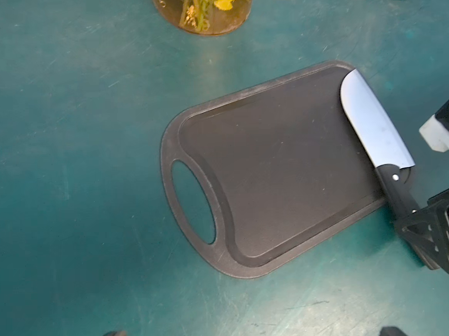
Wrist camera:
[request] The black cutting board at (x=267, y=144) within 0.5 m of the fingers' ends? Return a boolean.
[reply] True
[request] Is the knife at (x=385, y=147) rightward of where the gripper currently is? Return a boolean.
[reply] True
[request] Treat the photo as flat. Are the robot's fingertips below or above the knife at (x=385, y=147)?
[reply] Below
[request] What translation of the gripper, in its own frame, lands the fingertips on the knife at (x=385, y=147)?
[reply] Right: 0.173 m, down: 0.029 m, forward: 0.260 m
